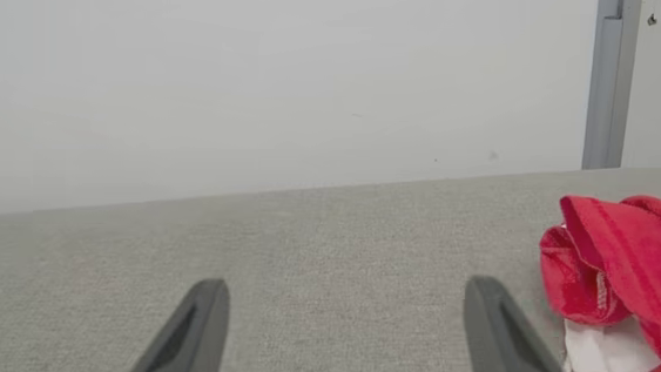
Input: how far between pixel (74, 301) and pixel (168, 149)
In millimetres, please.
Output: about 348 millimetres
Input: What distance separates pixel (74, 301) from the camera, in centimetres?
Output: about 35.4 centimetres
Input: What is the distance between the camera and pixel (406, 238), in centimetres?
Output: about 38.6 centimetres
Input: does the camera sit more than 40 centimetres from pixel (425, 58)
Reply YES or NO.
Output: YES
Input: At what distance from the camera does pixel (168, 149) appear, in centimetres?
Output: about 68.2 centimetres
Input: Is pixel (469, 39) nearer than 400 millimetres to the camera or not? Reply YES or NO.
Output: NO
